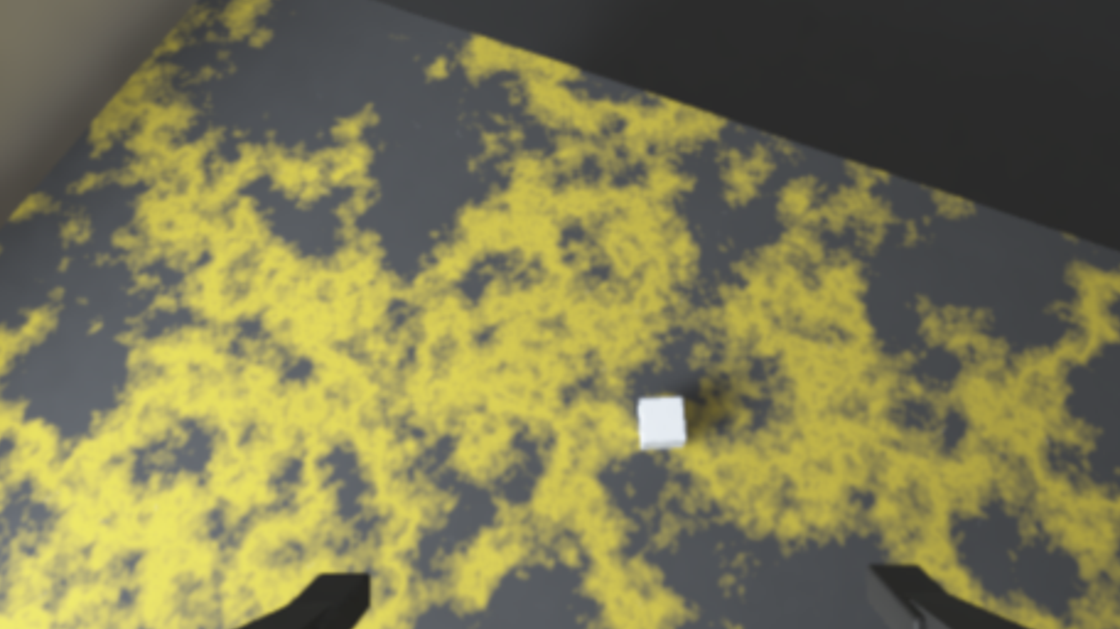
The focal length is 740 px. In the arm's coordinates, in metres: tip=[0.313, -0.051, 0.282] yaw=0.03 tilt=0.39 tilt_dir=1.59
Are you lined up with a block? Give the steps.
Block: at (661, 423)
Going straight down, the gripper lands at: (615, 590)
Offset right in the image ≈ 0.029 m
Offset up in the image ≈ 0.089 m
Image right, in the arm's axes = (cos(yaw), sin(yaw)) = (cos(0.03), sin(0.03)) = (1.000, 0.030)
Image up, in the arm's axes = (-sin(yaw), cos(yaw)) = (-0.030, 1.000)
Move = offset right × image right + offset up × image up = 0.029 × (1.000, 0.030) + 0.089 × (-0.030, 1.000) = (0.026, 0.090) m
New position = tip + move = (0.313, -0.051) + (0.026, 0.090) = (0.339, 0.039) m
Length of the move = √(0.026² + 0.090²) = 0.094 m
Lined up (within 0.02 m)? 0.094 ≥ 0.02, so no
